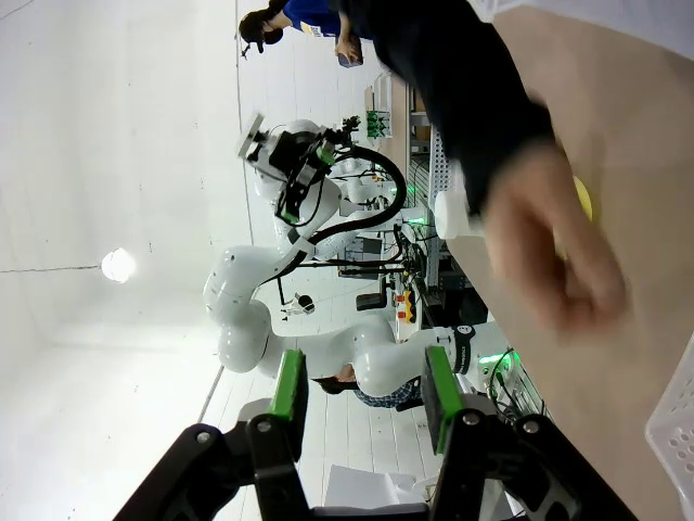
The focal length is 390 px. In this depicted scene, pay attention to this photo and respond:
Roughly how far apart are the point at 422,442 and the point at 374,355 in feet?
6.936

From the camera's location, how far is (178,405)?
2943 millimetres

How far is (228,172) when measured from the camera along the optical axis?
4.031 m

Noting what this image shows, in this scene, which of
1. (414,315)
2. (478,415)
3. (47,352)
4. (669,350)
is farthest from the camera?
(47,352)

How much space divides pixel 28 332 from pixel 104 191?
6.082 feet

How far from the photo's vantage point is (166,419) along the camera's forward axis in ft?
9.166

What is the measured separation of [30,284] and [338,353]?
13.812 ft

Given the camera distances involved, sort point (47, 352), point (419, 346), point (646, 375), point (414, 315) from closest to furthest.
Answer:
point (646, 375) → point (419, 346) → point (414, 315) → point (47, 352)

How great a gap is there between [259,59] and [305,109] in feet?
2.365

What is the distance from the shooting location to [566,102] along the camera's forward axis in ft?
1.315

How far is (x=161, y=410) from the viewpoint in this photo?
286.9cm

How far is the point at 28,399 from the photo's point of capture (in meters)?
2.618

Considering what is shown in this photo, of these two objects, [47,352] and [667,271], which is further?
[47,352]

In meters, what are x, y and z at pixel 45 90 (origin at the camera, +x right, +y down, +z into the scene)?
(-3.281, -1.921, 3.002)

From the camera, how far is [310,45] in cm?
352.0

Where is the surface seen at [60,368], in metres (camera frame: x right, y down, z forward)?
(-2.886, 0.997, 3.090)

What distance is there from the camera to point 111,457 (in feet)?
7.732

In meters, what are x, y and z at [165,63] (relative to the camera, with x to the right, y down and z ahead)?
(-1.937, -2.164, 3.442)

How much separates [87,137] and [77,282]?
174.1cm

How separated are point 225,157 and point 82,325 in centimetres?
251.7

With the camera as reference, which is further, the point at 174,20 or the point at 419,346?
the point at 174,20

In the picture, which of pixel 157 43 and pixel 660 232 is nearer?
pixel 660 232

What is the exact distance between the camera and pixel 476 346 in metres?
0.917
